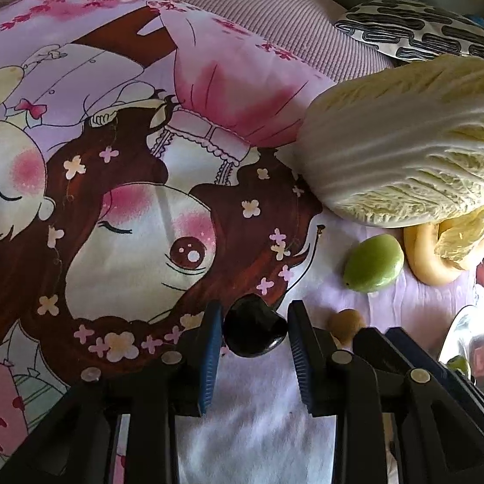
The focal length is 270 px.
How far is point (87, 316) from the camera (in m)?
0.111
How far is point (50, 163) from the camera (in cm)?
11.3
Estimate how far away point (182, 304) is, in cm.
13.5
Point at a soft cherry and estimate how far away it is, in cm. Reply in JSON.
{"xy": [251, 326], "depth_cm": 11.3}
